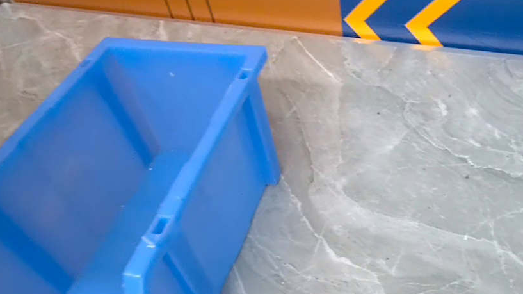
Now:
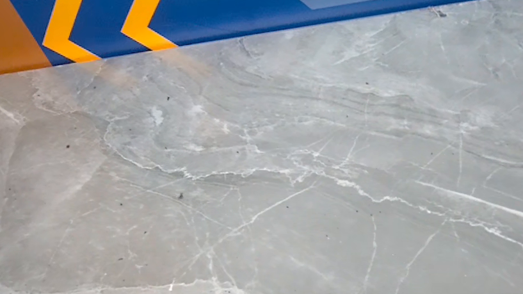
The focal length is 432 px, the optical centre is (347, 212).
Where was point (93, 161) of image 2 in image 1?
[398, 130]
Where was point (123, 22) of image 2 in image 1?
[410, 19]
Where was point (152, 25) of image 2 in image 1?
[431, 27]
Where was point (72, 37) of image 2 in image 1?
[367, 20]
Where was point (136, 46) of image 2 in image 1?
[410, 38]
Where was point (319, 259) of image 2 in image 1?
out of view
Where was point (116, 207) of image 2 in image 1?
[421, 170]
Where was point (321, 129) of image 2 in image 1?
out of view
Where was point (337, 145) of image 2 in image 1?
out of view
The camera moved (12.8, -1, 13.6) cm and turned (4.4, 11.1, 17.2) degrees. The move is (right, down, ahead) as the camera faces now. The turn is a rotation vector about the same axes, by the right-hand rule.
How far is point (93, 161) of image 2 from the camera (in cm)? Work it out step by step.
Match in image 1: (398, 130)
Lens distortion: small
Corrected for the turn = (398, 130) rotated by (-4.4, -11.1, -17.2) degrees = (294, 165)
Parallax in x = 294 - 93 = 201 px
Pixels from centre = 294 - 347 = -53 px
Depth = (focal length * move right - pixels from centre * move ahead) / parallax = (432 * 12.8 - (-53) * 13.6) / 201 = (5529.6 - (-720.8)) / 201 = 6250.4 / 201 = 31.1 cm
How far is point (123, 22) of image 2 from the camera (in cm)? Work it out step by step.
Match in image 1: (410, 19)
Lens distortion: small, but non-square pixels can throw off triangulation
Depth: about 42.0 cm
